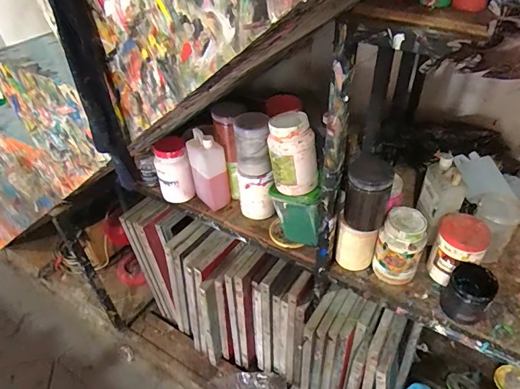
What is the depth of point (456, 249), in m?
0.79
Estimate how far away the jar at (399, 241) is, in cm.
84.2
